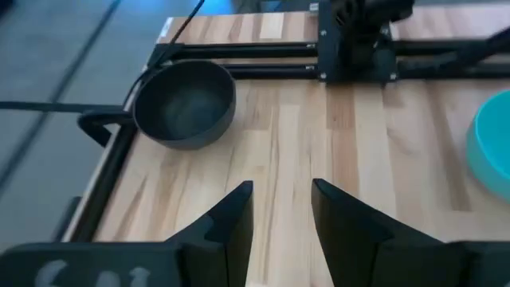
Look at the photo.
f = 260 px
side shift to align with the bowl at (491,167): 9 in to the right.
approach-axis distance from the fingertips to the bowl at (491,167): 6 in.
